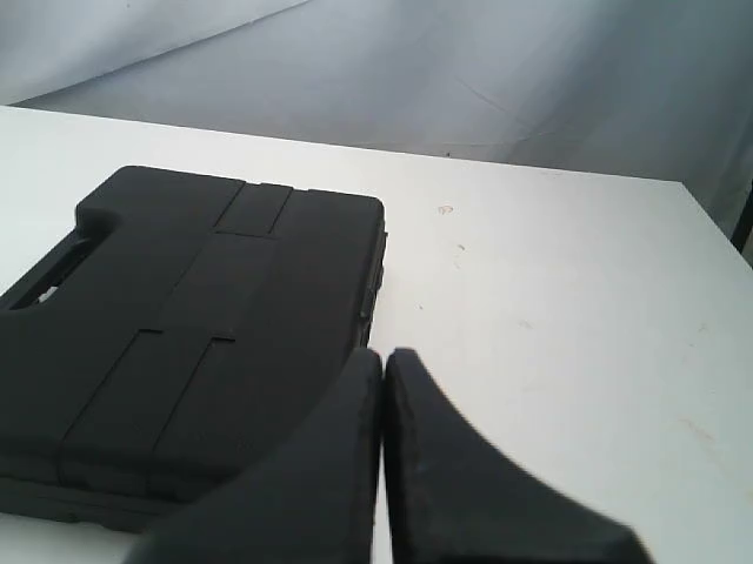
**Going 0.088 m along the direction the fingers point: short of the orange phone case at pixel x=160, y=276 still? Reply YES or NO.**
orange phone case not visible

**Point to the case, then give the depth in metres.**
x=190, y=319, 0.312 m

